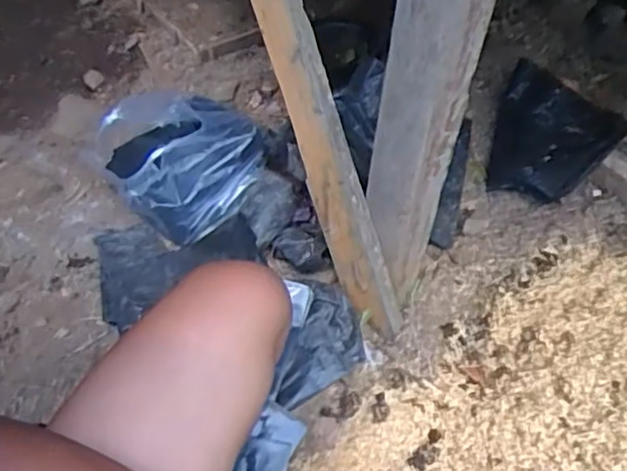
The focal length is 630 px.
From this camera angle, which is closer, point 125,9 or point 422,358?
point 422,358

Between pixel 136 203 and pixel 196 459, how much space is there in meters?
0.553

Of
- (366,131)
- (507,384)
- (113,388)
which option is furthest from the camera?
(366,131)

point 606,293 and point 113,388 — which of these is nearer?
point 113,388

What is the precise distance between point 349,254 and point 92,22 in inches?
34.55

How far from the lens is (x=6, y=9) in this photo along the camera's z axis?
144.9 cm

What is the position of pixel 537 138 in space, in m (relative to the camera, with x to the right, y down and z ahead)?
(0.382, -0.165, 1.068)

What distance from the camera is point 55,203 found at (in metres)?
1.060

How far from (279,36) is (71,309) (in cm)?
51.2

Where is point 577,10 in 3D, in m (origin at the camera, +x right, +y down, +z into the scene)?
(0.591, -0.504, 1.405)

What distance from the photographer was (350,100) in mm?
1013

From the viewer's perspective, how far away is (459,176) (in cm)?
109.3

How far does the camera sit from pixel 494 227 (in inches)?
40.75

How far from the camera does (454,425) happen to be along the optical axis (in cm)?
81.0

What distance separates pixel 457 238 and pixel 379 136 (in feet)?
1.096

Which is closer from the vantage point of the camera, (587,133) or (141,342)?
(141,342)

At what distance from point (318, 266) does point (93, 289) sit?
352 mm

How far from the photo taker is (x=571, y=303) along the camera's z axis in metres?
0.865

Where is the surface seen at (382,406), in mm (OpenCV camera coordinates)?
(91, 227, 831)

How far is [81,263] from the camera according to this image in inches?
39.39

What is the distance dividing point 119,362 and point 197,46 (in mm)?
916

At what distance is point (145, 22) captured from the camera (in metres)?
1.373

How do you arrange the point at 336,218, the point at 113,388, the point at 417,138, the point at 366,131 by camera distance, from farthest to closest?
the point at 366,131, the point at 336,218, the point at 417,138, the point at 113,388
